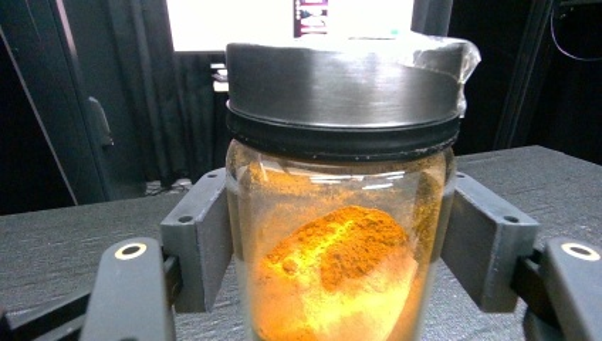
Is the spot at <514, 256> more than 200 mm from where the picture was taken? Answer in JSON. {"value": false}
Pick the nearer of the spot at <111, 58> and the spot at <50, 107>. Answer in JSON. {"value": "spot at <50, 107>"}
Need depth of the spot at <482, 73> from the camera. (Unit: millimeters) Answer in JSON. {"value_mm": 1160}
